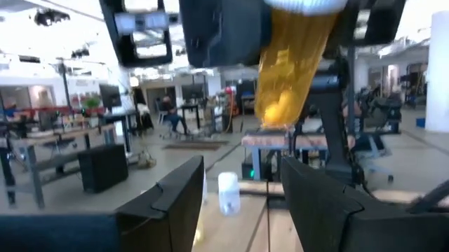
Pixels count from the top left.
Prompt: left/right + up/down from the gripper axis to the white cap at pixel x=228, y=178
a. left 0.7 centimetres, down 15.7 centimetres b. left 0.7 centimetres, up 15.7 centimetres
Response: a

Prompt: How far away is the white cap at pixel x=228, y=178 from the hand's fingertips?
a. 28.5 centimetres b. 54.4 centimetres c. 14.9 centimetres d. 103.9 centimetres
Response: a

